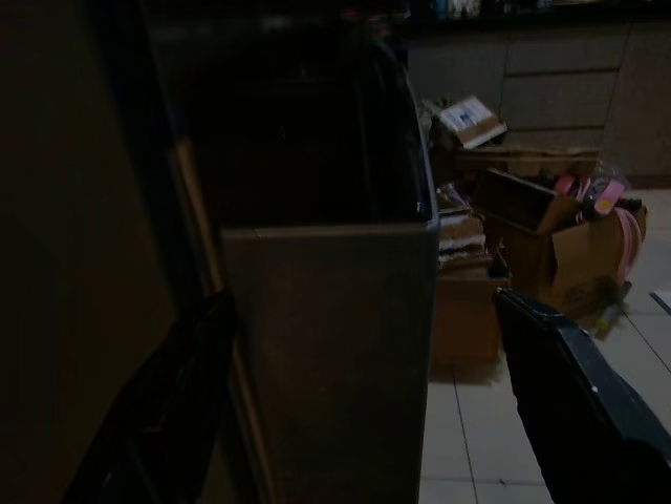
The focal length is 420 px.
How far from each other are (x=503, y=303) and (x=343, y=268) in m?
0.049

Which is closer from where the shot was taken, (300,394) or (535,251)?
(300,394)

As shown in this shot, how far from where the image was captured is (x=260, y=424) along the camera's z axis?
0.387ft

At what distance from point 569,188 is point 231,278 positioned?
1.173m

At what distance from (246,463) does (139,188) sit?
8.6 centimetres

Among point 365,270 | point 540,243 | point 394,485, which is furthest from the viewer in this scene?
point 540,243

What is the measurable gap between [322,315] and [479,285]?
2.844ft

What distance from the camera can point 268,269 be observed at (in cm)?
9.3

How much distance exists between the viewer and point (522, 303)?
0.101m

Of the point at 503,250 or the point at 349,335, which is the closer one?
the point at 349,335

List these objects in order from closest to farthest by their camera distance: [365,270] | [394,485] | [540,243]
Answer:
[365,270], [394,485], [540,243]

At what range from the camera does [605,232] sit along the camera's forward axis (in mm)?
1001

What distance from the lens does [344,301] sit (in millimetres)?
96

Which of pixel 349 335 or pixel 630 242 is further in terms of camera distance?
pixel 630 242

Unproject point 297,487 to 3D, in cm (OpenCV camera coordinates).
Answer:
(-1.2, 7.2, 13.1)

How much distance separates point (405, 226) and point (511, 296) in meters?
0.043

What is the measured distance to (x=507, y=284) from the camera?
2.969ft

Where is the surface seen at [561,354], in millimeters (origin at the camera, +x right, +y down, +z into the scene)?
(41, 18, 76)

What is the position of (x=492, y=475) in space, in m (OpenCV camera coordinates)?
(0.310, 0.433, 0.825)

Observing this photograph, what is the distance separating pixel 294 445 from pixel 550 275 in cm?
102.1

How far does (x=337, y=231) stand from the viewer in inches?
3.44

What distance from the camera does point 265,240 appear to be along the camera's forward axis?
0.294 ft

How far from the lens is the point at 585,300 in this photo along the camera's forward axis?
3.557 feet
